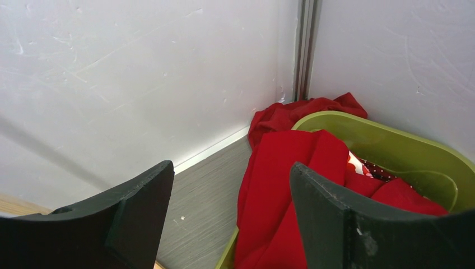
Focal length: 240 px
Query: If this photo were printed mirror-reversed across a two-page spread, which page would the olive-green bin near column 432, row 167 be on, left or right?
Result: left
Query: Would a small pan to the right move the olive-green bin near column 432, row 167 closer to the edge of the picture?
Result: no
